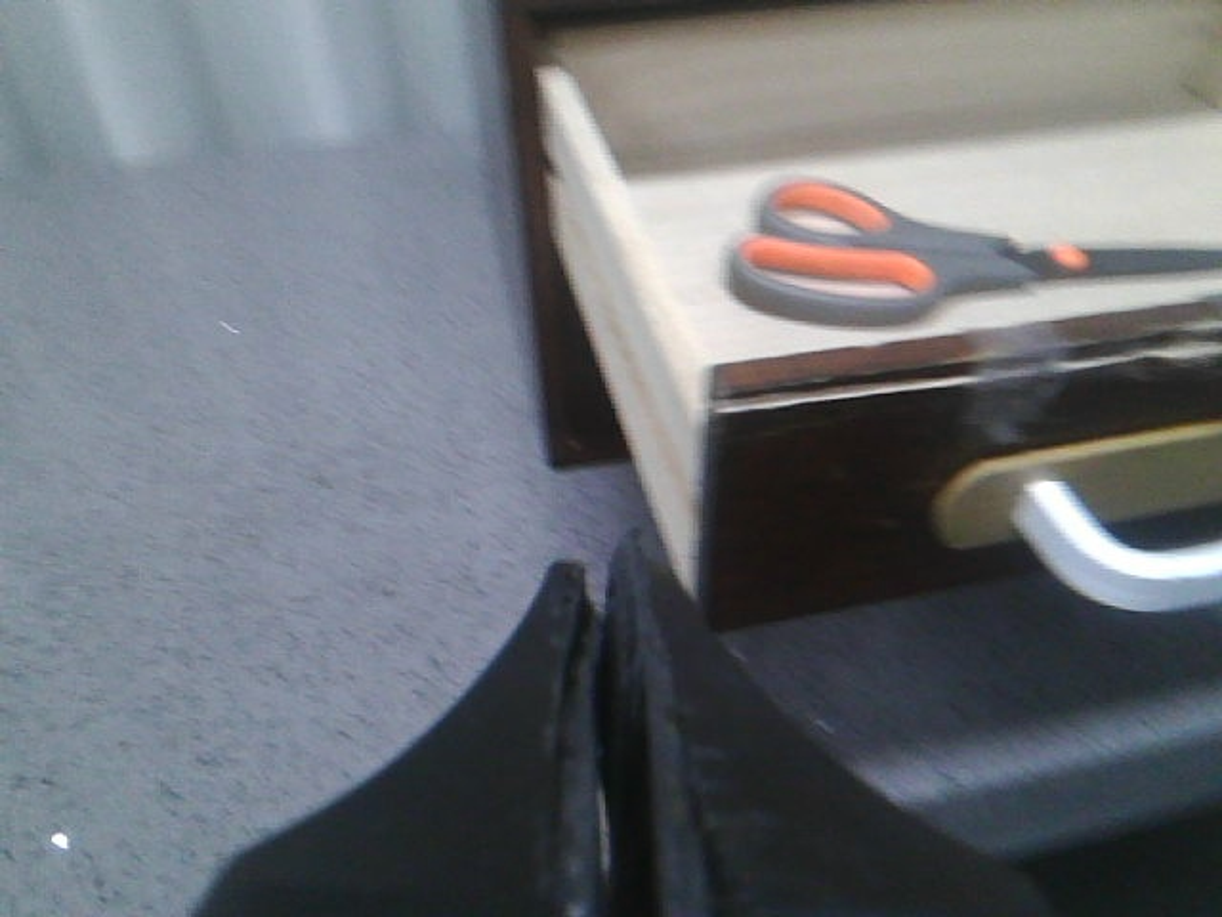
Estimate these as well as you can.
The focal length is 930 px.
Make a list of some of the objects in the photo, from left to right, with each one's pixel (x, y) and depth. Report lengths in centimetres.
wooden drawer box: [785, 467], 19.6 cm
gray and orange scissors: [825, 253], 32.5 cm

